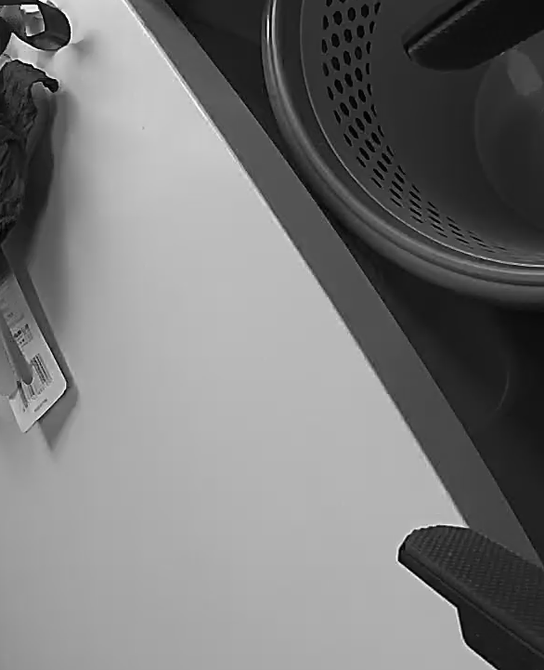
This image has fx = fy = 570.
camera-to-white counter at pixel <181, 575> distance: 24.4 cm
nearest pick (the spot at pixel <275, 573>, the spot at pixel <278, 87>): the spot at pixel <275, 573>
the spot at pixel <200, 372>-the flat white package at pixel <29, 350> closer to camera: the spot at pixel <200, 372>
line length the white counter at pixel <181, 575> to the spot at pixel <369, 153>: 23.6 cm
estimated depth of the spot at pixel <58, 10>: 25.5 cm
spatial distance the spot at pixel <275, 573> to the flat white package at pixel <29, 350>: 17.5 cm
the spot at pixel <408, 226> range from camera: 24.9 cm
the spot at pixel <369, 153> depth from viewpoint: 29.7 cm
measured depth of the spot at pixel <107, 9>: 24.3 cm
